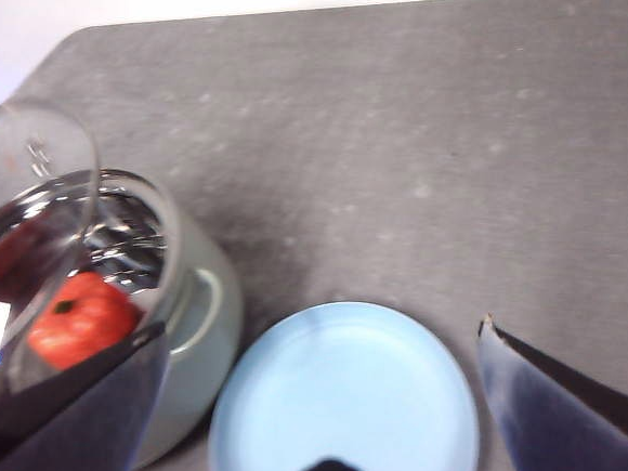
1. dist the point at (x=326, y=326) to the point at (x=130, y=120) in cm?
47.1 cm
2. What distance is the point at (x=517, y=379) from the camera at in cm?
9.4 cm
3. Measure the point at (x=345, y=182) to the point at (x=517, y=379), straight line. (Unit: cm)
43.9 cm
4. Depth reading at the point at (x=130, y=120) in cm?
71.3 cm
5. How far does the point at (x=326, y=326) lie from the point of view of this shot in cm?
41.8 cm
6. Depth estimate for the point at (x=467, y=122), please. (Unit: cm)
52.3 cm
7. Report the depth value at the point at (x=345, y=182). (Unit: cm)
52.4 cm
